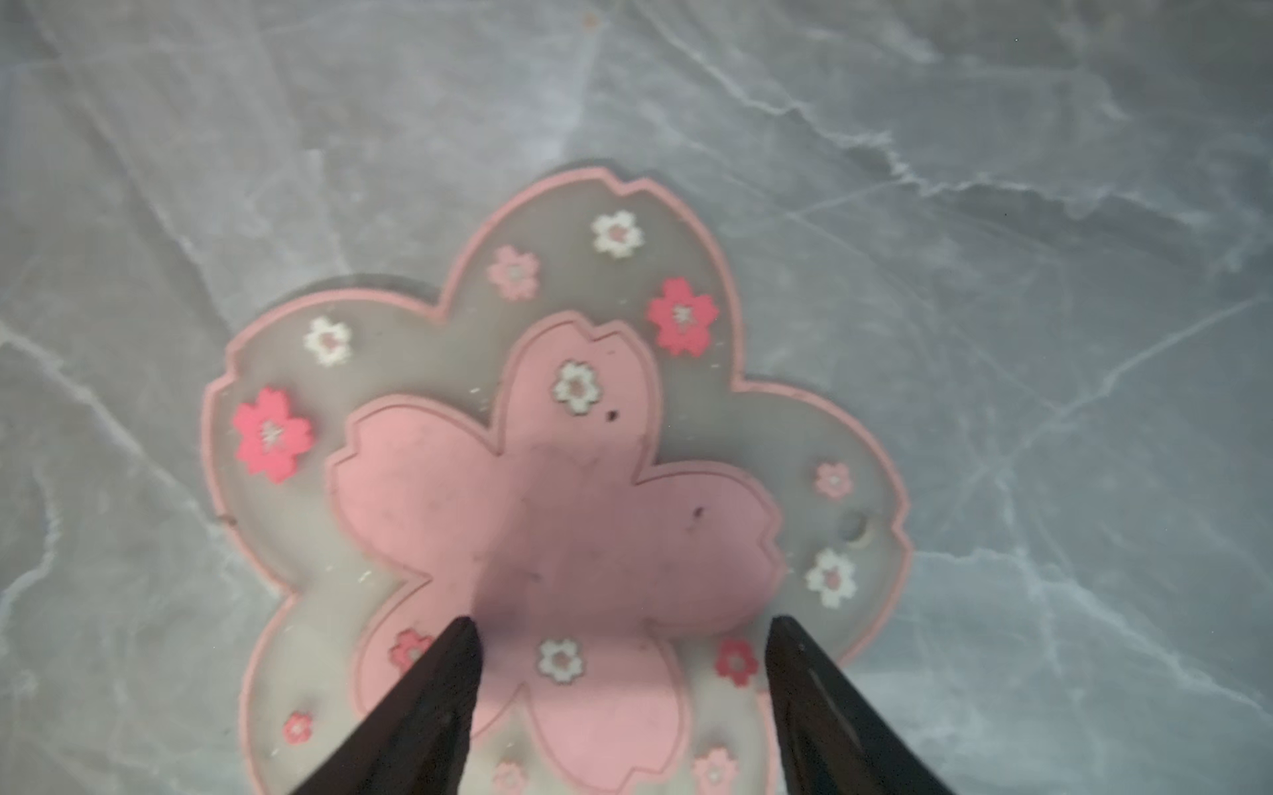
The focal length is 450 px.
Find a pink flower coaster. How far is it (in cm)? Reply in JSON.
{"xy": [541, 470], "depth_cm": 10.1}
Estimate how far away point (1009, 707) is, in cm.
10.5
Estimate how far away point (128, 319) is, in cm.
9.8
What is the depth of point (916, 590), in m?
0.104
